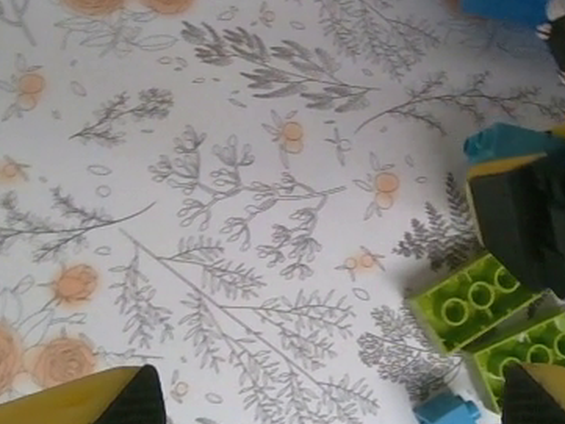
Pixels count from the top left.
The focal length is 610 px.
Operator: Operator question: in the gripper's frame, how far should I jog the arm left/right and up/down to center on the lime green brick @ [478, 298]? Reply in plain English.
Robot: The in-plane displacement from the gripper axis to the lime green brick @ [478, 298] amounts to 0.077 m right and 0.121 m down.
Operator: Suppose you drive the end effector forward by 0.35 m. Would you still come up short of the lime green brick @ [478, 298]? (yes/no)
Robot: No
